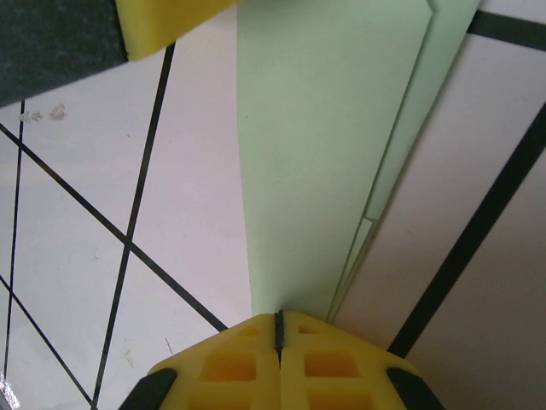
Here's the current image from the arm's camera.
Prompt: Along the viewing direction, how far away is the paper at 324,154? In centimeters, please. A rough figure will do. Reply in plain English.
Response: About 8 centimetres from the camera.

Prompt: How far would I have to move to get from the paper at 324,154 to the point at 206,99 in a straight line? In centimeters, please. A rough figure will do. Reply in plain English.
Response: 4 centimetres

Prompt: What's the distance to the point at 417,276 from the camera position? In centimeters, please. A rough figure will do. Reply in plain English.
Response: Somewhere near 7 centimetres.

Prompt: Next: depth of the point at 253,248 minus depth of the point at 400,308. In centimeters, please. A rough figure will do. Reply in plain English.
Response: Looks like 2 centimetres.

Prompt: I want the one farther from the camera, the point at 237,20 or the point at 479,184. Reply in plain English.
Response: The point at 237,20, by depth.

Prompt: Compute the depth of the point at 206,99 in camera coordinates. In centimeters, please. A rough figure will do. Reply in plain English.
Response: I'd say 10 centimetres.

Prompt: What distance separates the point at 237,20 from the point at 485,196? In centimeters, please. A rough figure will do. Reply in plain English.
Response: approx 7 centimetres

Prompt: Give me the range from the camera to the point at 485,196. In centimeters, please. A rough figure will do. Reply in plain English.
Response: Around 7 centimetres.

